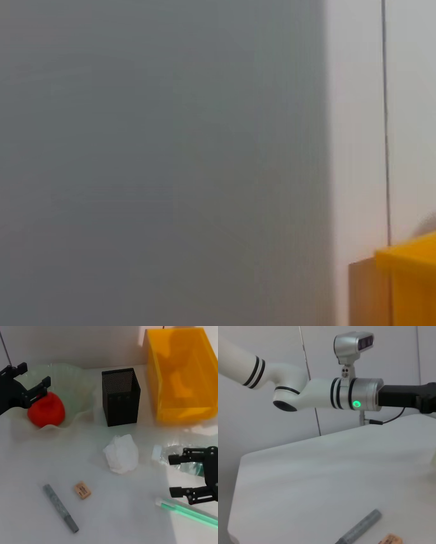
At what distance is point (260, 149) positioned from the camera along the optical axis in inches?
16.75

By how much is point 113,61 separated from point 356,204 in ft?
0.692

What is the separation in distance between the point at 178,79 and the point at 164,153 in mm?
38

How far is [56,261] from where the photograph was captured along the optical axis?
13.25 inches

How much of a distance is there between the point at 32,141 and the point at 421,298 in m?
0.257

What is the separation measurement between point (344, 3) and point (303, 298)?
0.584 feet

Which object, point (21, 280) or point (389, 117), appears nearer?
point (21, 280)

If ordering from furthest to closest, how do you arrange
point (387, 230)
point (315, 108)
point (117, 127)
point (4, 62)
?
point (387, 230) > point (315, 108) > point (117, 127) > point (4, 62)

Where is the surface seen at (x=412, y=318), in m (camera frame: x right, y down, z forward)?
(0.114, 0.091, 0.473)

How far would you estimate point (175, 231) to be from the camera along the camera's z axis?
38.6 centimetres

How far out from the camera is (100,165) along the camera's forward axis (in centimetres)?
34.9

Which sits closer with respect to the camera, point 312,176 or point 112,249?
point 112,249

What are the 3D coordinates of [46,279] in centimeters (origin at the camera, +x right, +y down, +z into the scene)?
(-7.4, 5.1, 33.4)

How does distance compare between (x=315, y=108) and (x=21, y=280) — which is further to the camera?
(x=315, y=108)

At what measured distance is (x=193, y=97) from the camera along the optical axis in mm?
387

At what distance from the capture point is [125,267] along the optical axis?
0.364m

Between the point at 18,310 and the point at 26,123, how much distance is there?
3.11 inches

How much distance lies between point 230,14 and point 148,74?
64mm

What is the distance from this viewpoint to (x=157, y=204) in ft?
1.232

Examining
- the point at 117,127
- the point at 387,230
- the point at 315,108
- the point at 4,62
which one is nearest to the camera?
the point at 4,62

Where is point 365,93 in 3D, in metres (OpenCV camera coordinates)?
(0.092, -0.044, 0.493)

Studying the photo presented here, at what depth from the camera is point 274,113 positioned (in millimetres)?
432

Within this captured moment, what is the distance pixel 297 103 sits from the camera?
44.6 centimetres
